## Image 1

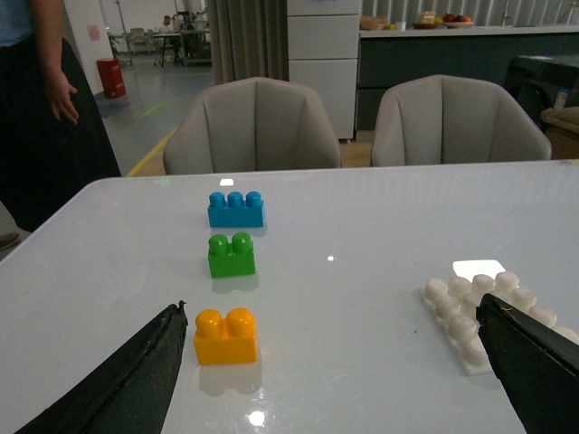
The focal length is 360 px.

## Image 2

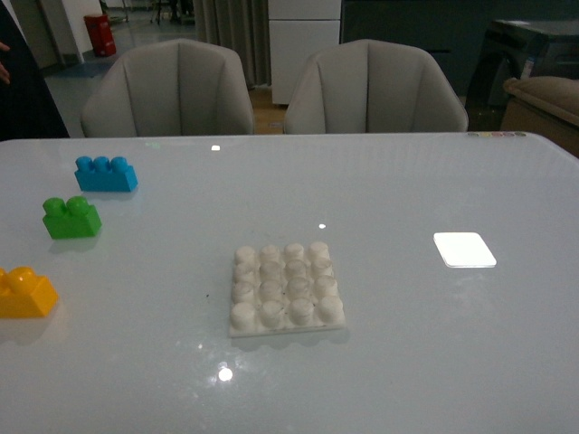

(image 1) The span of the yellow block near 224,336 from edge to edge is 0.063 metres.
